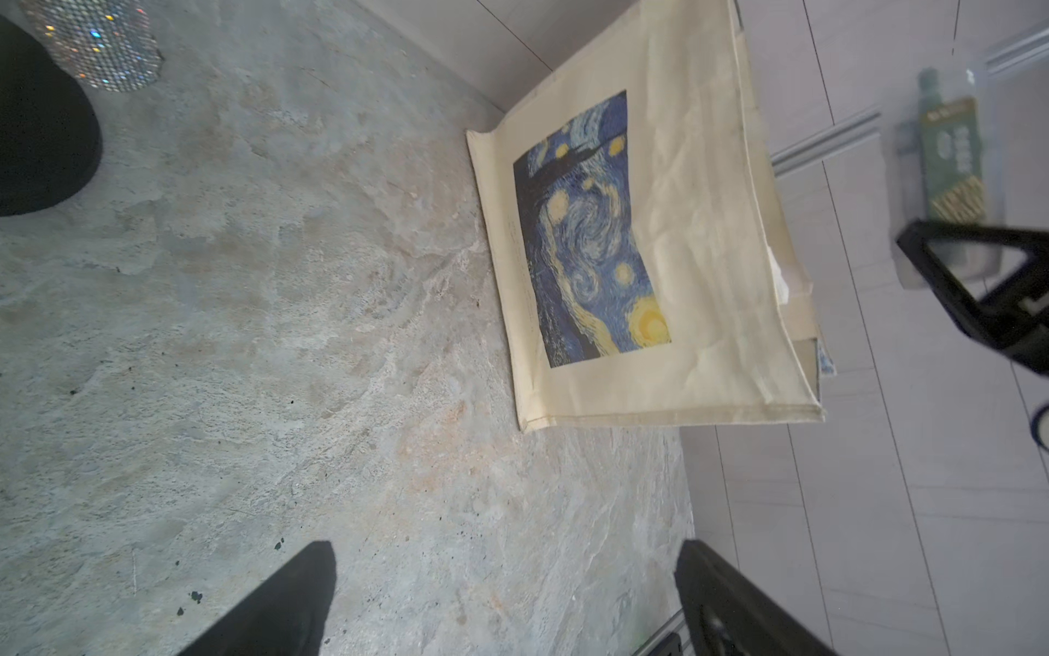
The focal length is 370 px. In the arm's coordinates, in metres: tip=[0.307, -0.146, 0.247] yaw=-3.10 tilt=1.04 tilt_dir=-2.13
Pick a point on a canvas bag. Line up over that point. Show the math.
Canvas bag: at (646, 331)
Where the gripper would land: (276, 504)
Error right in the picture ≈ 0.214 m
Error up in the picture ≈ 0.125 m
Picture right, in the arm's axes = (cos(yaw), sin(yaw)) = (cos(-3.10), sin(-3.10)) = (-0.999, -0.042)
Picture up, in the arm's axes = (-sin(yaw), cos(yaw)) = (0.042, -0.999)
Move = error right × picture right + error up × picture up = 0.214 × (-0.999, -0.042) + 0.125 × (0.042, -0.999) = (-0.209, -0.134) m
New position = tip + move = (0.307, -0.146) + (-0.209, -0.134) = (0.098, -0.280) m
Length of the move = √((-0.209)² + (-0.134)²) = 0.248 m
Lined up to begin with (within 0.02 m)? 0.248 ≥ 0.02, so no
